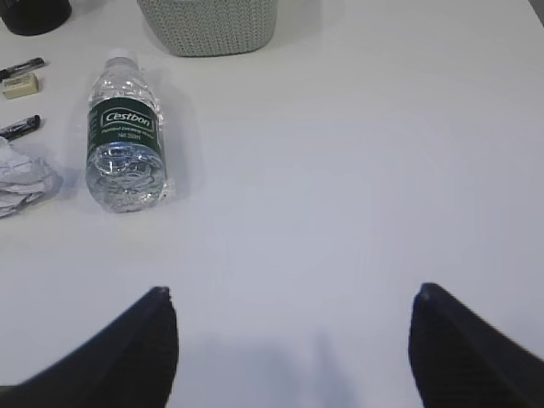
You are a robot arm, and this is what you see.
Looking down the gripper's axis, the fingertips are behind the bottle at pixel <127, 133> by 0.263 meters.
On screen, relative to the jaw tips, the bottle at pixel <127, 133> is higher.
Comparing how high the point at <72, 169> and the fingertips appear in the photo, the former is higher.
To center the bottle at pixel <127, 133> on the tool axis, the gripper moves 0.129 meters to the left and 0.028 meters down.
